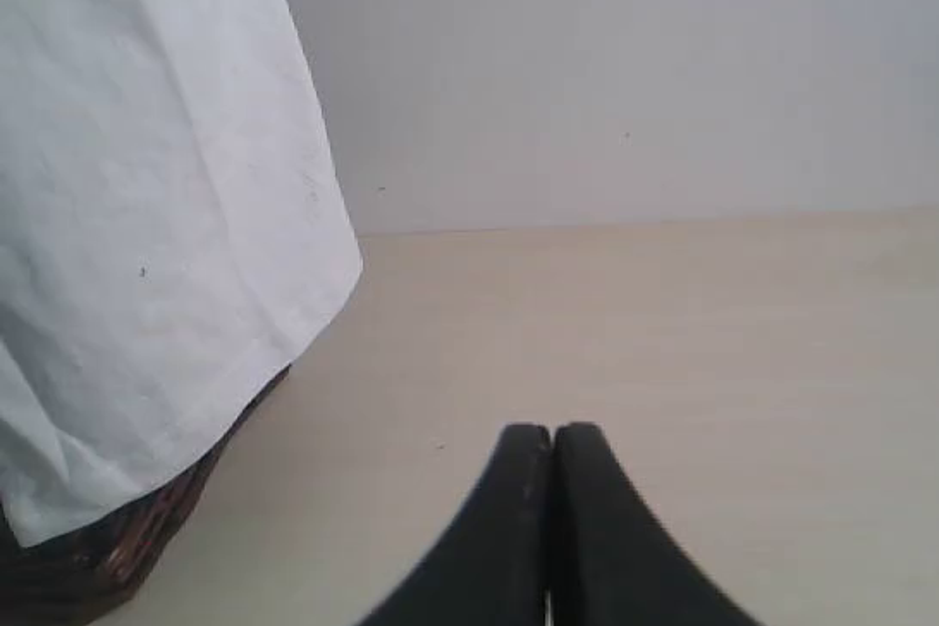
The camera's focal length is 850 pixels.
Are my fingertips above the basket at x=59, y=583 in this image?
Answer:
Yes.
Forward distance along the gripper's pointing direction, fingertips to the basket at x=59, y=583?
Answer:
18.5 cm forward.
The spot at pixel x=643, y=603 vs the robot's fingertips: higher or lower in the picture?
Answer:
In the picture, the spot at pixel x=643, y=603 appears lower than the robot's fingertips.
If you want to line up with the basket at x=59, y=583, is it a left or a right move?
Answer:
I'd say left.
